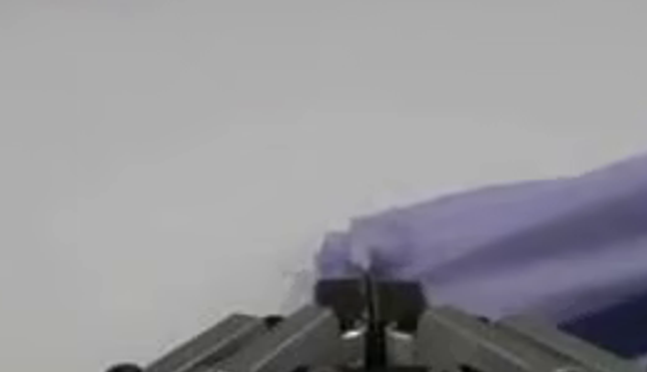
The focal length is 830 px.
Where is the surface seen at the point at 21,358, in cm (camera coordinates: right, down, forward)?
(-10.3, 5.8, 28.6)

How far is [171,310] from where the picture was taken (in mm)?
296

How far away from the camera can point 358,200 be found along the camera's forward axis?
33.0 cm

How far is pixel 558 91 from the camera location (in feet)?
1.220

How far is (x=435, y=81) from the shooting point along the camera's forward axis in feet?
1.278

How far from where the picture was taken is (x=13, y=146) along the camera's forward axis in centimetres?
38.3

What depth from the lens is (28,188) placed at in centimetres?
35.7

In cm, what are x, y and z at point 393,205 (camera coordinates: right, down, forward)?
(2.7, 0.7, 32.5)

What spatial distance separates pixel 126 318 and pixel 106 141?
0.112m

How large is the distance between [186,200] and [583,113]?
0.571 ft

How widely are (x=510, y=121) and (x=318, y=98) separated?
3.55 inches

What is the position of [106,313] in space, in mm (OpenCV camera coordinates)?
(-77, 44, 298)

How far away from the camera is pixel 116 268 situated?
31.4 centimetres

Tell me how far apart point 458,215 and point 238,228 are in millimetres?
90

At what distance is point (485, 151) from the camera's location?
345 millimetres

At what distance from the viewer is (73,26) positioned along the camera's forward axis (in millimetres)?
469

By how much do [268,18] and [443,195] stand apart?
0.575ft

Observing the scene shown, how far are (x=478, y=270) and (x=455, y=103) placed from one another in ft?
0.377
